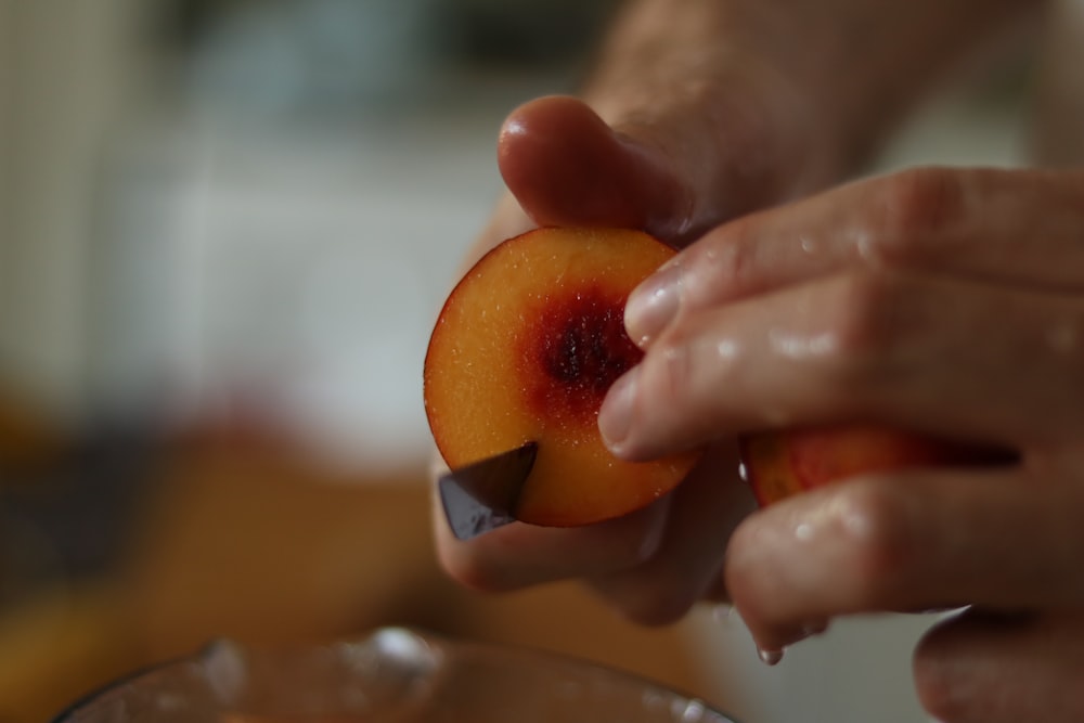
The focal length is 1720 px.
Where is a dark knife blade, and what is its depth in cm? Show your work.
Position in the image: (486, 491)
Opposite edges: (448, 524), (538, 446)
Size in the image = √((538 − 448)² + (524 − 446)²) = 119 px
Real size ≈ 2.1 cm
Distance = focal length × real size ÷ size in the image = 1720 × 2.1 ÷ 119 = 30.4 cm
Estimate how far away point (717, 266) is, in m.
0.28
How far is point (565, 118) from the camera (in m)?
0.31
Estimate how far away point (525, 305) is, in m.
0.31
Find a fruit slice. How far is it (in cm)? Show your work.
Position in the image: (546, 370)
Opposite edges: (540, 229), (553, 524)
Size in the image = √((553 − 540)² + (524 − 229)²) = 295 px
Real size ≈ 5.3 cm
Distance = focal length × real size ÷ size in the image = 1720 × 5.3 ÷ 295 = 30.9 cm
